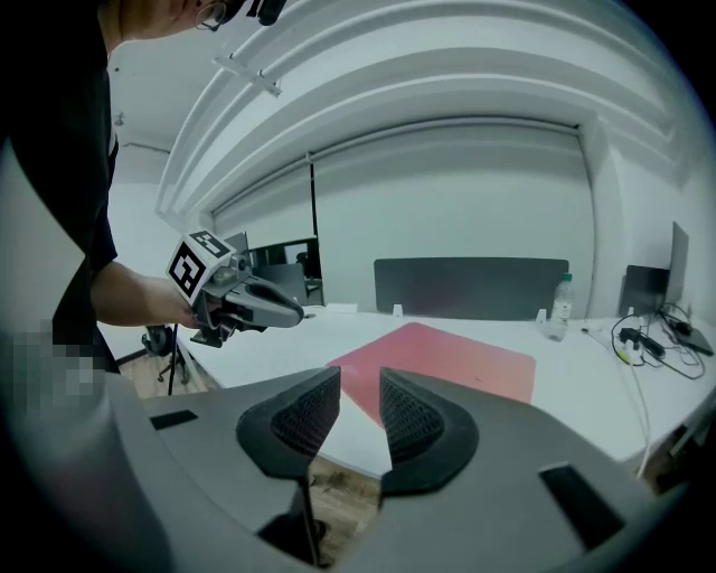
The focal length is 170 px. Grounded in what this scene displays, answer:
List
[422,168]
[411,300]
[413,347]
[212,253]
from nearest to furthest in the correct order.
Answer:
[212,253] → [413,347] → [411,300] → [422,168]

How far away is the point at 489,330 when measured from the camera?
50.9 centimetres

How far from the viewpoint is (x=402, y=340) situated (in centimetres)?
53.2

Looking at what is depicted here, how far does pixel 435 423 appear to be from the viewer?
5.7 cm

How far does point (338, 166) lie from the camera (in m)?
0.99

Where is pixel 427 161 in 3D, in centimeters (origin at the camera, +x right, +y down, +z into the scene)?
(37.1, -67.2, 76.7)

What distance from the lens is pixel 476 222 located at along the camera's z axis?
73.9 cm

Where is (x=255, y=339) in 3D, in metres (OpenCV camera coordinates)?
(-0.408, 0.216, 0.584)

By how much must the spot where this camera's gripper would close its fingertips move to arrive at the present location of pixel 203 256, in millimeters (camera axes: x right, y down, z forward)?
(-178, -86, 49)

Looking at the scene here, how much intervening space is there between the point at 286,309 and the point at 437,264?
57.1cm

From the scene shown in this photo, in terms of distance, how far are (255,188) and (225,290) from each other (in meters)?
1.71

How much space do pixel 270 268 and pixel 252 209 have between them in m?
0.93

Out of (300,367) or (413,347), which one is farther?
(413,347)

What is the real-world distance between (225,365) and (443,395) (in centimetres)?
61.2

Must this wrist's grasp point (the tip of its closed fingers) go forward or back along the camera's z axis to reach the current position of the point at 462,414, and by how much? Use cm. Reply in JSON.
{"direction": "back", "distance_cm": 5.5}

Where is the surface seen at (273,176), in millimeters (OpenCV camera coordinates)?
(-734, -922, 1202)

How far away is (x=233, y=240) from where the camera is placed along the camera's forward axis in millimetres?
870

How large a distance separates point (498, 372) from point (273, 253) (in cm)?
169.5

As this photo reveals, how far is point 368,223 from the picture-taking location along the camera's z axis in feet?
3.23

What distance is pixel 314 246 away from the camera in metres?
1.21

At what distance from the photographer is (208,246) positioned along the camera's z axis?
0.585 feet

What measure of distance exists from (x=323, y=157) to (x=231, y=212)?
1.41 m

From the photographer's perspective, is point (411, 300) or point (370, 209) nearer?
point (411, 300)

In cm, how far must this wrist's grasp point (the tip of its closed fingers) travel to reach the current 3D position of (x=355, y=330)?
54.1

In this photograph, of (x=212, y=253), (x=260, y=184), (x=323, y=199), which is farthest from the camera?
(x=260, y=184)

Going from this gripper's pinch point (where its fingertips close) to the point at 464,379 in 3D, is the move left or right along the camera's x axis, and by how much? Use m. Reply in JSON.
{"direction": "right", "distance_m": 0.250}
